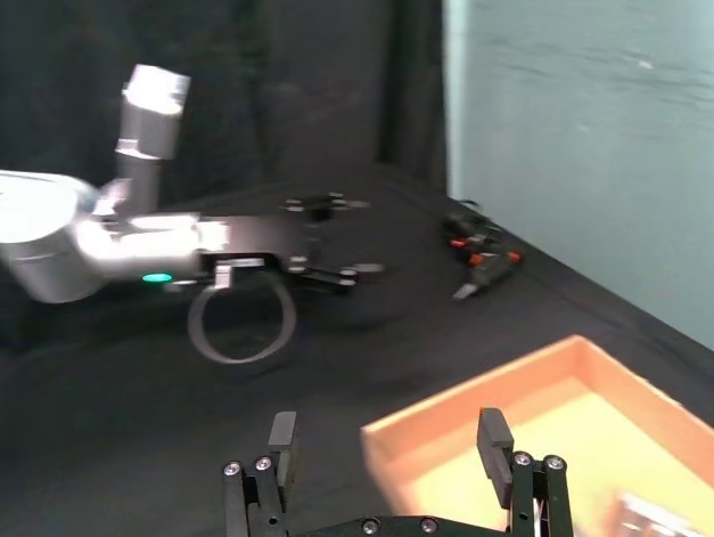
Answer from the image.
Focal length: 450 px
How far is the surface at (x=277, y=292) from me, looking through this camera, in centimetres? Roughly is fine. Around 51 centimetres.
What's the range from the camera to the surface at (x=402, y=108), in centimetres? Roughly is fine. 97 centimetres, roughly.
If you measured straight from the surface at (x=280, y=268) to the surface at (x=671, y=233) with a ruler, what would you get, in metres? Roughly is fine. approx 0.62 metres
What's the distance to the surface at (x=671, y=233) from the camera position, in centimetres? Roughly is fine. About 68 centimetres.
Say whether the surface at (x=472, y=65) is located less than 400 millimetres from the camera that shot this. no
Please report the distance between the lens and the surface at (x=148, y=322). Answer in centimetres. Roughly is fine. Roughly 47 centimetres from the viewpoint.
